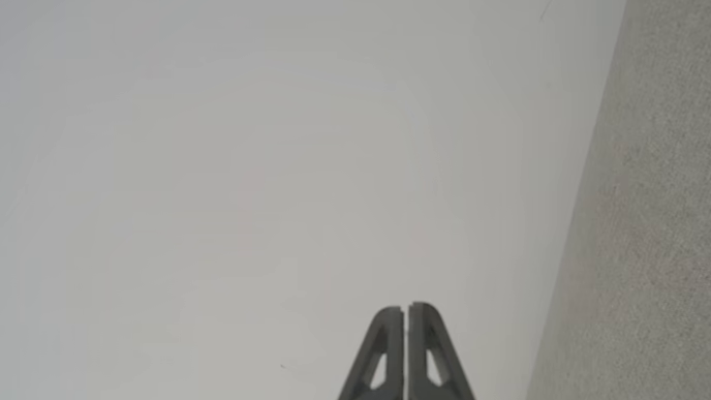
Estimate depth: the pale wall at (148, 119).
~61.6 centimeters.

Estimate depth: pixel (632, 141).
~28.3 centimeters.

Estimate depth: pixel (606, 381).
~29.1 centimeters.

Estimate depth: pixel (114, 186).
~64.8 centimeters.

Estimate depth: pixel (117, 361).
~75.3 centimeters.

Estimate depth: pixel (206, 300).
~71.2 centimeters.

